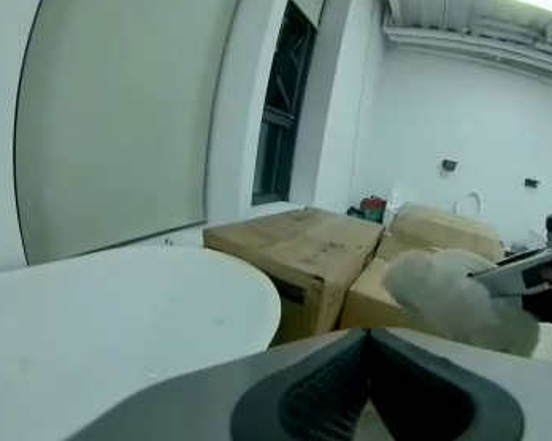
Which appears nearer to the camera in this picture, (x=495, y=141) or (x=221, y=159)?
(x=221, y=159)

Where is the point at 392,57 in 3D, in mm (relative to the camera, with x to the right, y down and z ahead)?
(1359, -2163, 2479)

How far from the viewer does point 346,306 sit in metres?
0.727

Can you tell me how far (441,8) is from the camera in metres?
1.720

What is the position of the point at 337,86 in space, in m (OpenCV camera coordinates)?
(0.413, -1.043, 1.666)

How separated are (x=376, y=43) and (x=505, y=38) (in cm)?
152.7

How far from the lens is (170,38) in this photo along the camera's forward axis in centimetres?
81.7

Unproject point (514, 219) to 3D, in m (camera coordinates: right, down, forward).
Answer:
(2.918, 0.009, 1.998)

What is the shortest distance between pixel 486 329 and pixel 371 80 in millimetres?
2882

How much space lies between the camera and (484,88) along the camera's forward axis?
1933 mm

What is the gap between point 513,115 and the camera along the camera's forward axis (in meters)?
1.794

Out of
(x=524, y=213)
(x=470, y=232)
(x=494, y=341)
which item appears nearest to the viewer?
(x=494, y=341)

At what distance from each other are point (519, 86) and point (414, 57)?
1.437 metres

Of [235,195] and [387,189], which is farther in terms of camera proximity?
[387,189]

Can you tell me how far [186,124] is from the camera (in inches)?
40.78

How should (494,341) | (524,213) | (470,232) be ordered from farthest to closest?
(524,213)
(470,232)
(494,341)

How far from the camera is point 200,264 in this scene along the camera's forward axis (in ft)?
2.377

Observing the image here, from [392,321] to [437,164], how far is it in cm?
266.0

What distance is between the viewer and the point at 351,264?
28.22 inches

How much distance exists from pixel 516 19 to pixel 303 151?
2.844 m

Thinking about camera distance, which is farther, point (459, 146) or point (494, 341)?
point (459, 146)

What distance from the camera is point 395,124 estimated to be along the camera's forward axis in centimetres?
264.1

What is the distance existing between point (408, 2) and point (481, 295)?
331.8cm
